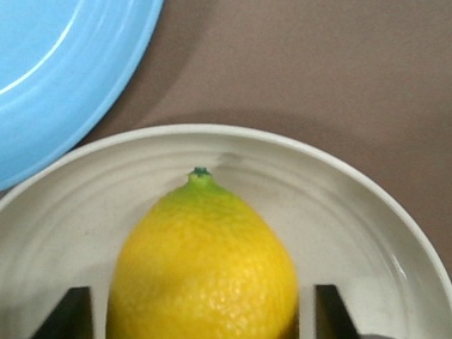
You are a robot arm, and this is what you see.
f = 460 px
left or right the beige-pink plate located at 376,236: right
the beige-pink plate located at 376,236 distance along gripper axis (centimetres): 1.8
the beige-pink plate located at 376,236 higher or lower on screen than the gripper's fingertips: higher
